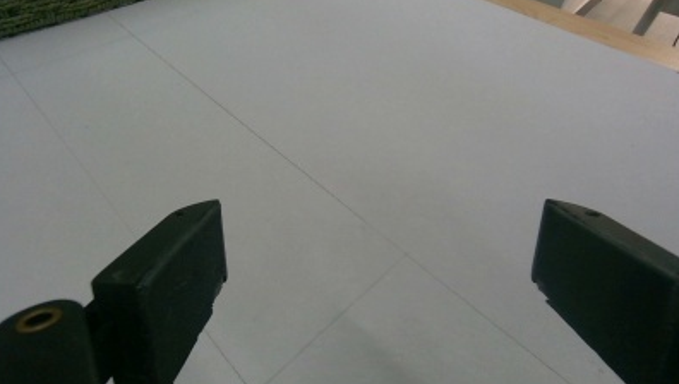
[INFO] depth to the surface at (563,249) (cm): 8.4
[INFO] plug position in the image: can't see any plug
[INFO] white tabletop position in the image: (393,120)
